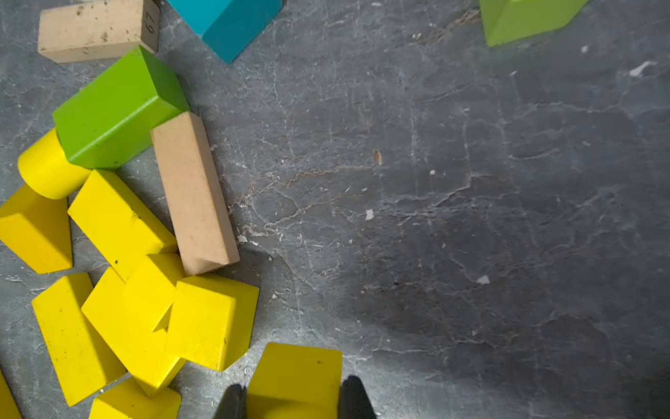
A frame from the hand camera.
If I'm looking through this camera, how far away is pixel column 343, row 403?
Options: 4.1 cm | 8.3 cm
8.3 cm
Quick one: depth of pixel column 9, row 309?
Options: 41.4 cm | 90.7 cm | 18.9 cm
18.9 cm
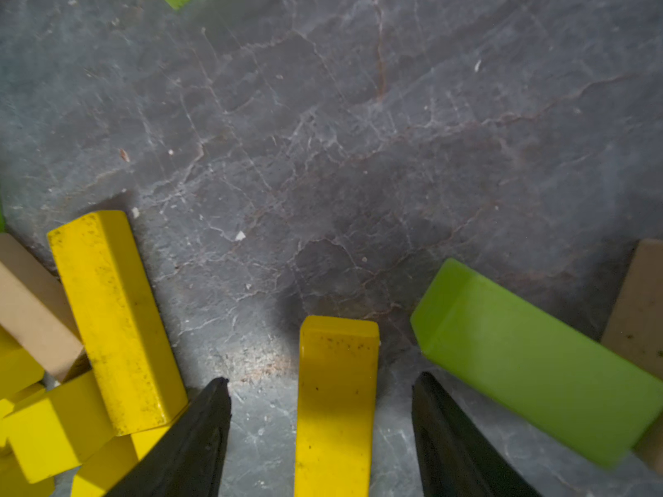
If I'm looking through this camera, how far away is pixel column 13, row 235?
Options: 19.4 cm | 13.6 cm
13.6 cm
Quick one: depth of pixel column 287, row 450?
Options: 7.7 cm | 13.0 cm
13.0 cm
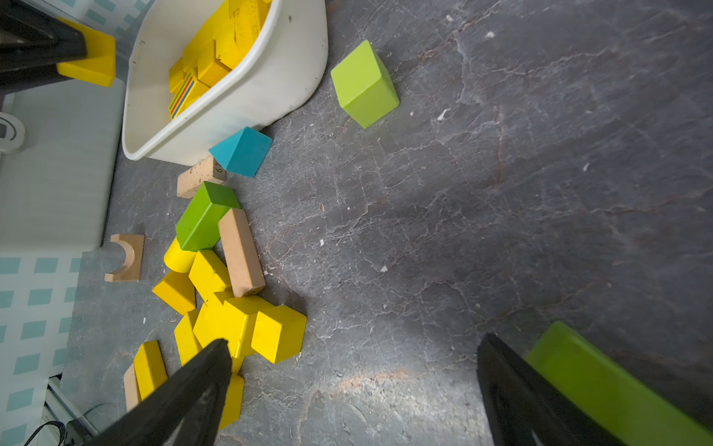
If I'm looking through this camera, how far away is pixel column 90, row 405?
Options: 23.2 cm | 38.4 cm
38.4 cm
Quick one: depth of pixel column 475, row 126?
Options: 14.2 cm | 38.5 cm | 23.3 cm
14.2 cm
